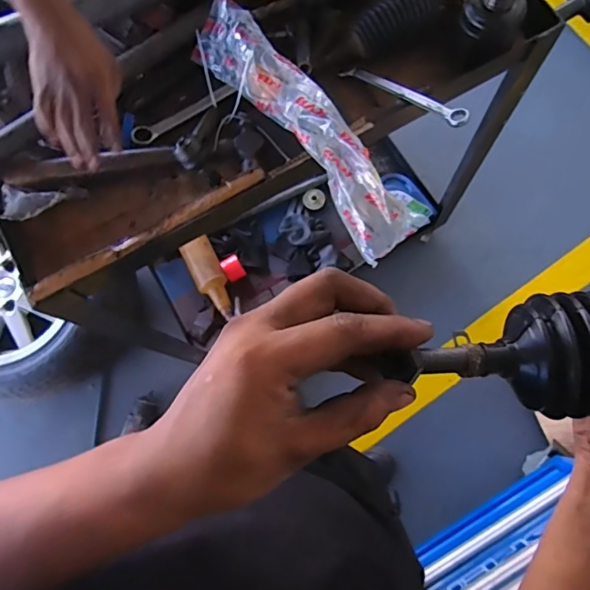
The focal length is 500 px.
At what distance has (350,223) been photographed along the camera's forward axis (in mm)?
602

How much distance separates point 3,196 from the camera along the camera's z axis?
66.3 cm

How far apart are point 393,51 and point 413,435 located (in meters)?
0.993

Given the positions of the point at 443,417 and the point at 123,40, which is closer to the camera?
the point at 123,40

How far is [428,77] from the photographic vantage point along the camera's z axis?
2.195ft

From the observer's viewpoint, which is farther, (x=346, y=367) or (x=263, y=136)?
(x=263, y=136)

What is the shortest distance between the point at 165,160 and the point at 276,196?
711mm

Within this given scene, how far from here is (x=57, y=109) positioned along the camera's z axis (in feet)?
1.933

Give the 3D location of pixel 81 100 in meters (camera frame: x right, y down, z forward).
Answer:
(-0.245, -0.224, 0.584)

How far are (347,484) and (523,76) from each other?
692mm

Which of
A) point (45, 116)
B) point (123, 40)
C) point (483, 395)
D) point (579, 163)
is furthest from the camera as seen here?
point (579, 163)

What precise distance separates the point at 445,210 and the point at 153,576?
114.4cm

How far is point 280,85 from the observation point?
2.050 ft

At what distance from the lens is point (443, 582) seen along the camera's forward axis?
0.906 m

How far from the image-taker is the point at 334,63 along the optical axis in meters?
0.698

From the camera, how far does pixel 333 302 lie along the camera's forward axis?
0.245 meters

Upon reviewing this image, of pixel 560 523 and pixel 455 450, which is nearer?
pixel 560 523

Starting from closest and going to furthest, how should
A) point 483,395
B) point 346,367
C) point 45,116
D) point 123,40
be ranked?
1. point 346,367
2. point 45,116
3. point 123,40
4. point 483,395

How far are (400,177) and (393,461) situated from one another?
764 millimetres

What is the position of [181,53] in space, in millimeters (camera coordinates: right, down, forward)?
(-160, -343, 709)

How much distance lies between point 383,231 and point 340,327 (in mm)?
381

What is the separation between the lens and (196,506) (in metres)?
0.241

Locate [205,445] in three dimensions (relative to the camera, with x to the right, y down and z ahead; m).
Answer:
(-0.039, 0.067, 0.226)
